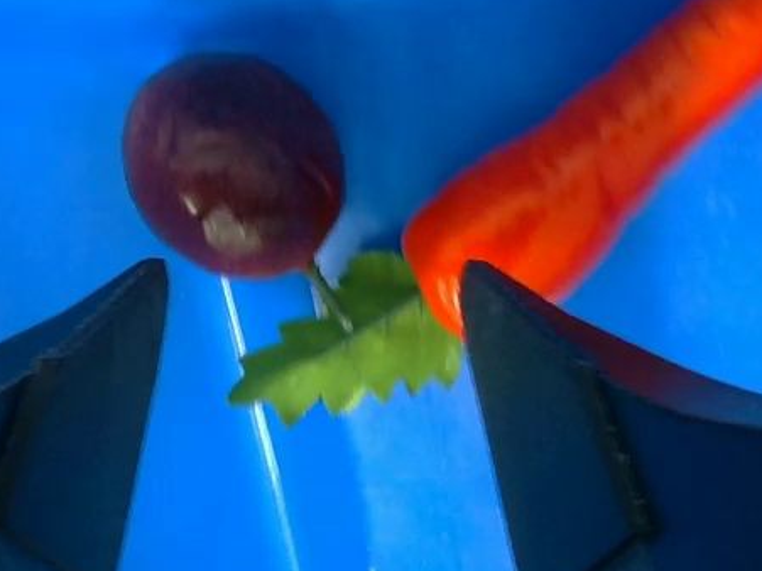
1. Name the side of the purple round where the orange carrot is, left or right.
right
2. If someone wants to set a spoon beside the orange carrot on the side opposite the gripper, which side, right or left, in the camera's view should they use?
right
3. With pixel columns counted from the left edge, is the centre column minus the purple round's column negative or positive?
positive
4. Reading the image from its top edge downward, does the purple round come after the green leaf sprig?
no
